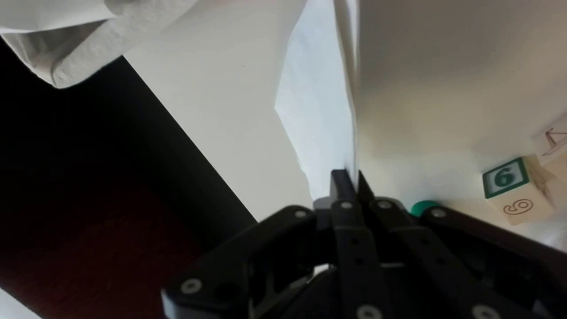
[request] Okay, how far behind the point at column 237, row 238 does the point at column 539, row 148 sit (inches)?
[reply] It's 3.9in farther away.
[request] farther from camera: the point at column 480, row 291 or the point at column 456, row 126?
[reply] The point at column 456, row 126 is the farther one.
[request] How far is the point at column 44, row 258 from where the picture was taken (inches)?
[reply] It's about 26.6in away.
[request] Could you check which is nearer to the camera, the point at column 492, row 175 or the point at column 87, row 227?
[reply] The point at column 492, row 175.
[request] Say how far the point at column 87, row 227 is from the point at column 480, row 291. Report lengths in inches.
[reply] That's roughly 32.8in.
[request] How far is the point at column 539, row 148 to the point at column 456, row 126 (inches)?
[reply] Around 2.0in.
